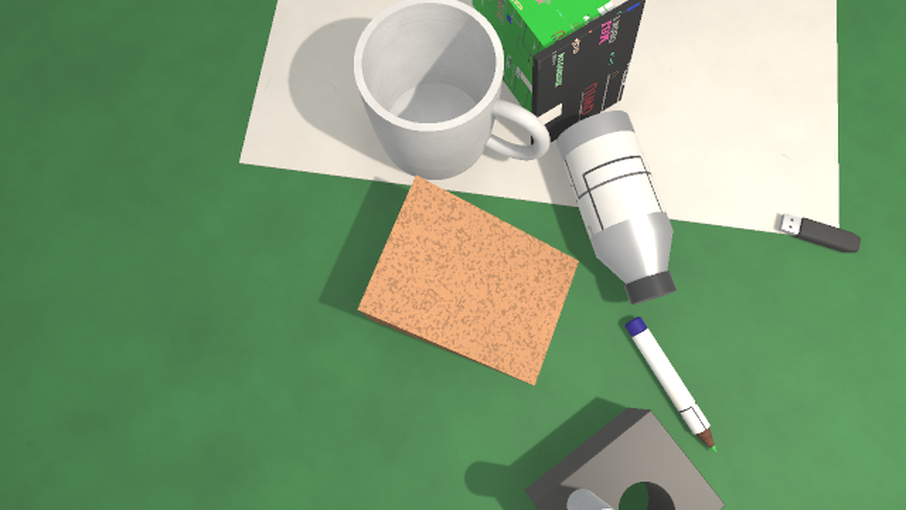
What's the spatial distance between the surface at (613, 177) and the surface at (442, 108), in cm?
Approx. 13.9cm
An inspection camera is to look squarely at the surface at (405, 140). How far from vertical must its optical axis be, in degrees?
Approx. 89°
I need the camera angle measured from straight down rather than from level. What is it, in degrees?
Approx. 13°
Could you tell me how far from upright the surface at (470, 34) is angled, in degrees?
Approx. 0°
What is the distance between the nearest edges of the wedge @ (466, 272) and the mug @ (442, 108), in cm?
Approx. 1.3cm
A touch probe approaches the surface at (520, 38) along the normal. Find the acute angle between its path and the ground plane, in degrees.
Approx. 0°
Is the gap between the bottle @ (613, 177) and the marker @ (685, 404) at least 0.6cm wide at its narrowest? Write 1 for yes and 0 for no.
1
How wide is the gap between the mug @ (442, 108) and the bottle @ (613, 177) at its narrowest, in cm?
Approx. 1.6cm
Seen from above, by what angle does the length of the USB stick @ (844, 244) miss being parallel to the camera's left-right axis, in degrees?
Approx. 19°
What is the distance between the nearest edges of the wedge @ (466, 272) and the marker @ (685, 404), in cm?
Approx. 4.3cm
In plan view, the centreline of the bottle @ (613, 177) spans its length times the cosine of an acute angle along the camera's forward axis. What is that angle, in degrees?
Approx. 14°
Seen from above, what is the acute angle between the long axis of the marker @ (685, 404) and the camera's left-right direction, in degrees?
Approx. 61°
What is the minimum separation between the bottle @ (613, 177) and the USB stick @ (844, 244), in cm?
Approx. 8.6cm
